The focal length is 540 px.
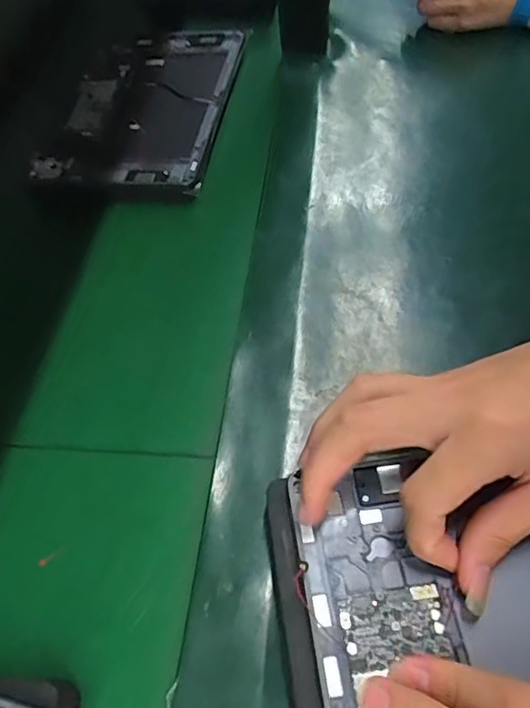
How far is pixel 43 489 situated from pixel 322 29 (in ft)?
1.60

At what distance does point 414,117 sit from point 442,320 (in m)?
0.22

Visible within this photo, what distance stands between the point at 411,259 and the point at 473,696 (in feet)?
0.92

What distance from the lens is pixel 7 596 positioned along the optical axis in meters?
0.28

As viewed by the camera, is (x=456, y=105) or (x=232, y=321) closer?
(x=232, y=321)

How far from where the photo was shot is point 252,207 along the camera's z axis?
0.45 metres

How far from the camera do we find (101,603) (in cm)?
28.7

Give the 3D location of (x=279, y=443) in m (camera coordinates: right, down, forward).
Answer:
(0.008, 0.052, 0.316)

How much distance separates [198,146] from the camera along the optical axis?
476 mm

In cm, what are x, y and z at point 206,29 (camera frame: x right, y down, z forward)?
(-6.2, -34.4, 57.5)

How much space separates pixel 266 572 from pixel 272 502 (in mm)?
35

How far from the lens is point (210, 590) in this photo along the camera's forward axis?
269 millimetres

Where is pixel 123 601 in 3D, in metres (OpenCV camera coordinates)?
(-0.075, 0.132, 0.288)

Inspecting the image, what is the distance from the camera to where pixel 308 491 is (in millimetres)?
244

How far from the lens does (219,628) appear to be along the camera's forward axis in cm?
25.9

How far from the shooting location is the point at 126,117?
50.9 centimetres

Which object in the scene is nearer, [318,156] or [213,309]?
[213,309]

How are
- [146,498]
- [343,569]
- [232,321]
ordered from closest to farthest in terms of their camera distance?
[343,569]
[146,498]
[232,321]

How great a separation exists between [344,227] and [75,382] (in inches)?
9.09

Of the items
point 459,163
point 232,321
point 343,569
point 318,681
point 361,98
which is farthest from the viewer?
point 361,98

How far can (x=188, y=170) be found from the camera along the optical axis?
460 mm

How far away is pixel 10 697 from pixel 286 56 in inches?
21.43

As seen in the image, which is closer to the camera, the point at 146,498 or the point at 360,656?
the point at 360,656
